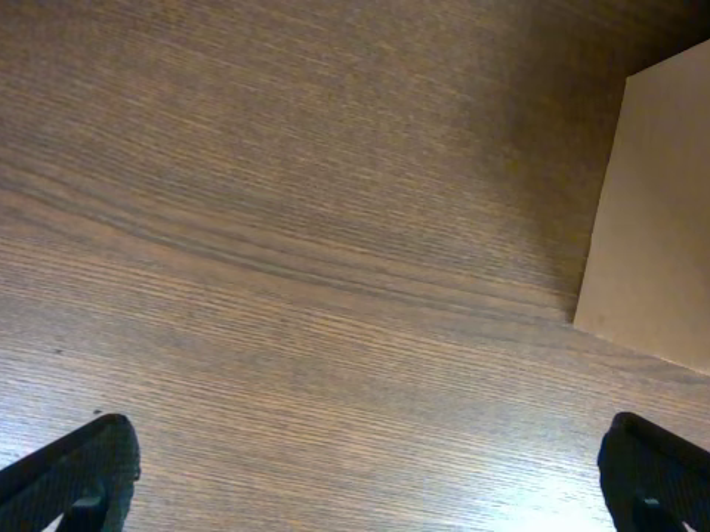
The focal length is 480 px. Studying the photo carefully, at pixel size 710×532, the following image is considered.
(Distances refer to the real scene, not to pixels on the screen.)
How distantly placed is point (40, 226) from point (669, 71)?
0.971 ft

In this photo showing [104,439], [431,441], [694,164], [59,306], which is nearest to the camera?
[104,439]

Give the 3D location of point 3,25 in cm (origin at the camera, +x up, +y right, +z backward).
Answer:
(10.5, -15.3, -21.5)

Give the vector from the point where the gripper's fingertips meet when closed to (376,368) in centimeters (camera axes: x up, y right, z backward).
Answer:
(-1.8, 0.7, -14.7)

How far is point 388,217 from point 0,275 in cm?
17.9

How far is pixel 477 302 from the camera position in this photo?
0.244m

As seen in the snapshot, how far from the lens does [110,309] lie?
22.8 centimetres

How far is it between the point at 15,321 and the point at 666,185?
0.297 meters

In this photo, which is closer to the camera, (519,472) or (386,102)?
(386,102)

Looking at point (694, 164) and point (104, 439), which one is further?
point (694, 164)

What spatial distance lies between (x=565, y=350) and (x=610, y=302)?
0.136 feet

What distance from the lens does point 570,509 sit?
0.848 feet

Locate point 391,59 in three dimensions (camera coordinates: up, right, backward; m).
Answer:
(0.099, 0.018, -0.230)

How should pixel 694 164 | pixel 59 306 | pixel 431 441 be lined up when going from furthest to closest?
1. pixel 431 441
2. pixel 59 306
3. pixel 694 164

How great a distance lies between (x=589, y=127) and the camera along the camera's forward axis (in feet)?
0.795

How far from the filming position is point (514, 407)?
0.250 meters

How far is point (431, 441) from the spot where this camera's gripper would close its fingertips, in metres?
0.167

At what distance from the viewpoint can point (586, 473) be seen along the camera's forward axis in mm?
258

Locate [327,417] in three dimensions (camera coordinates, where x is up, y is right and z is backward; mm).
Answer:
(-76, -13, -242)

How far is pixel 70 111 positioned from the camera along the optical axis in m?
0.220

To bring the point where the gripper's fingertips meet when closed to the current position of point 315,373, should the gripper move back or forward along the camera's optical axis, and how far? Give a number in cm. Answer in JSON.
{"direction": "forward", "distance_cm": 14.4}

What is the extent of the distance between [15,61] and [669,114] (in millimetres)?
291

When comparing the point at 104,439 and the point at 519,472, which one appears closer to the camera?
the point at 104,439

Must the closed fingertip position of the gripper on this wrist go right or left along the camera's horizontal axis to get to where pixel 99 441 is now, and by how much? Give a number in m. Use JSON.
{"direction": "left", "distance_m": 0.048}

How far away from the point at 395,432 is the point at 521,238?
0.389 feet

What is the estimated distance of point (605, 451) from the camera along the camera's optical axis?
92mm

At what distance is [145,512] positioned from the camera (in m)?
0.237
